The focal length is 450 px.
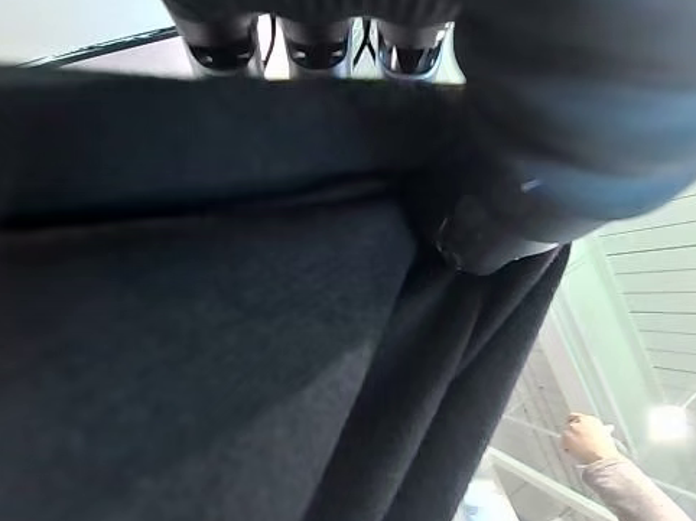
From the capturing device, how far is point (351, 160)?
0.102 m

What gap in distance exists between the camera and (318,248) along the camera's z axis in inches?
4.40

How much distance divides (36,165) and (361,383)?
7.4 centimetres

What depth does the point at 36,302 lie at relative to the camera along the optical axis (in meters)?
0.078

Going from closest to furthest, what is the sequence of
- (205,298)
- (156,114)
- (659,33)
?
1. (659,33)
2. (156,114)
3. (205,298)

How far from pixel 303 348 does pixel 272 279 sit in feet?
0.057

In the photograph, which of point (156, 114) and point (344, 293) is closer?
point (156, 114)

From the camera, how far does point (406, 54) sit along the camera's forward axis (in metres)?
0.132

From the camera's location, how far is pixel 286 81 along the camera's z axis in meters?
0.085

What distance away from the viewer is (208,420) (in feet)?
0.301

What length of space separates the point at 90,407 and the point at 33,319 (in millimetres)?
18

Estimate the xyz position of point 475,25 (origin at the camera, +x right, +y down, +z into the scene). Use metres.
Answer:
(0.018, -0.032, 0.061)

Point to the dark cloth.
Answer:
[140, 361]

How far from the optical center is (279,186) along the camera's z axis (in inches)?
3.70

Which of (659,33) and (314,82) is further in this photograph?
(314,82)

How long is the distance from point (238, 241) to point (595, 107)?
0.251 ft

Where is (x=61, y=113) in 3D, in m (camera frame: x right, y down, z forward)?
(-0.043, -0.022, 0.074)

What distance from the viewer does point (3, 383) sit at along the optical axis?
0.238ft
